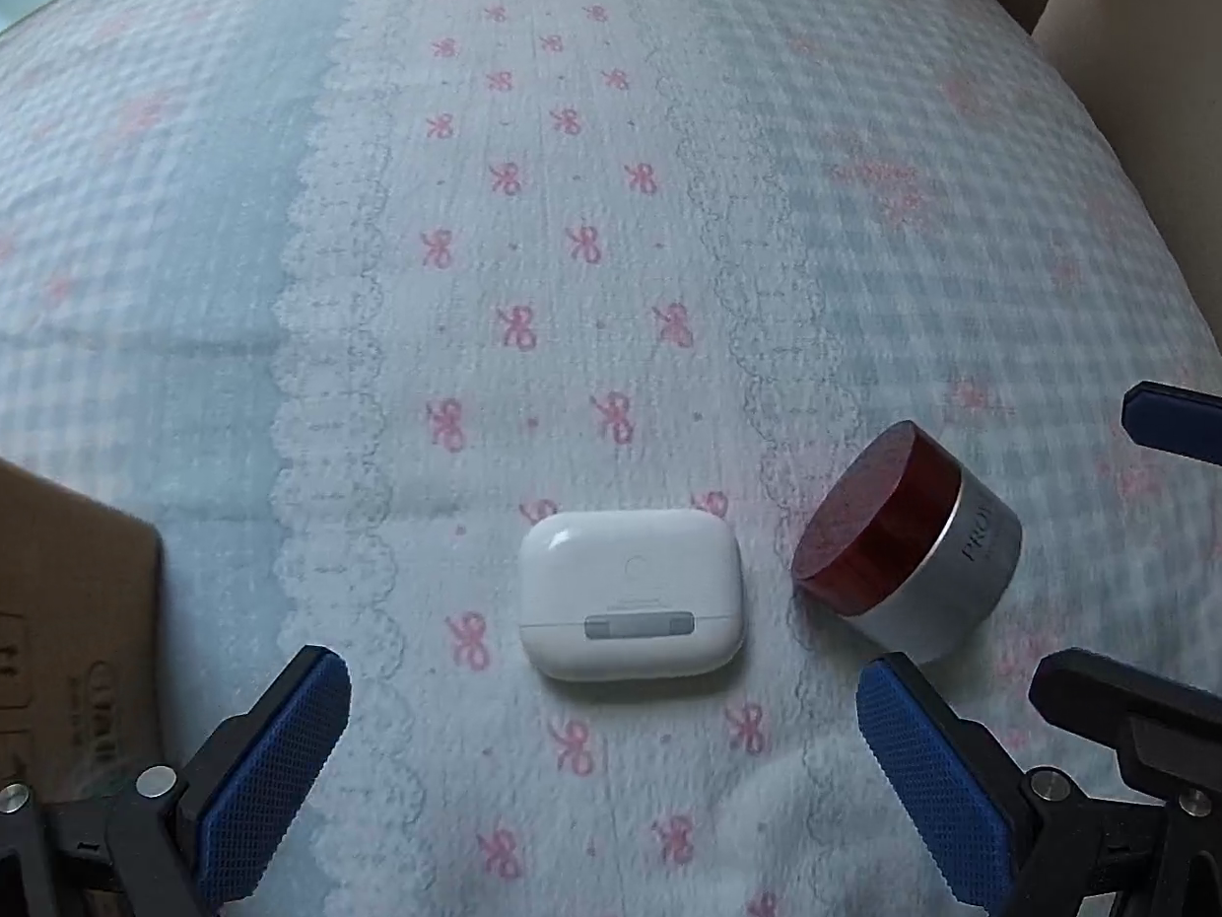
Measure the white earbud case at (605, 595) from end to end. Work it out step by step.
Real size ≈ 5.6 cm
Edges: (520, 598), (741, 592)
Size in pixels = sqrt((741 - 520)^2 + (598 - 592)^2) = 221 px
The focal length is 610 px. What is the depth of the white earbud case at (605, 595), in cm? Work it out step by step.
Distance from the camera = focal length * real size / size in pixels = 610 * 5.6 / 221 = 15.5 cm
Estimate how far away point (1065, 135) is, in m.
0.255
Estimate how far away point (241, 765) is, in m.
0.070
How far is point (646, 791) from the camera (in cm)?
15.0
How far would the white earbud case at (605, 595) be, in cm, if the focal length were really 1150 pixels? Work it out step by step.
Distance from the camera = focal length * real size / size in pixels = 1150 * 5.6 / 221 = 29.1 cm
